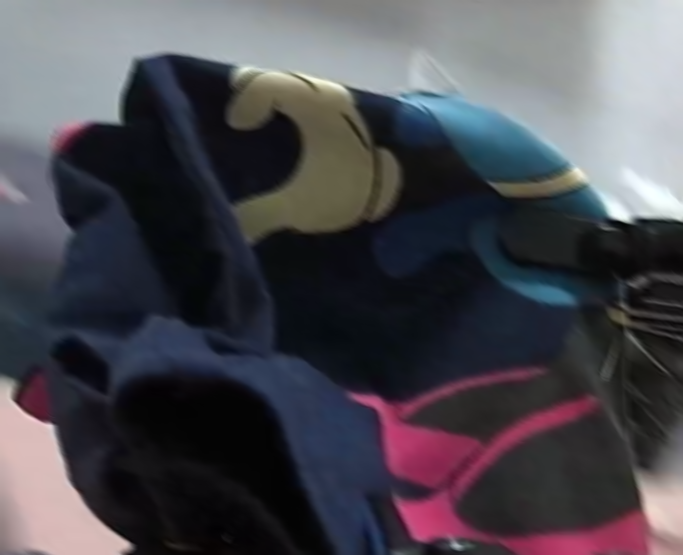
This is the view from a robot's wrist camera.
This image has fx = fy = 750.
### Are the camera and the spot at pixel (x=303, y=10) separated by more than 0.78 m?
Yes

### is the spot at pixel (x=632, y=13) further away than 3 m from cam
No

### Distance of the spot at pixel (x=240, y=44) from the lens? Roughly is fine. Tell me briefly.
Looks like 1.7 m.

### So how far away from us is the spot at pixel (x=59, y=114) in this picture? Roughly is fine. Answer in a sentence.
Its depth is about 1.7 m.

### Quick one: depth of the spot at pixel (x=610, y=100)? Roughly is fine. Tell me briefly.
Close to 1.6 m.

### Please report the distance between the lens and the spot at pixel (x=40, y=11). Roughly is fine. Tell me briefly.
Approximately 1.7 m.

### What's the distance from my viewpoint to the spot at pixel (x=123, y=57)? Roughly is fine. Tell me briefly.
Depth: 1.7 m.

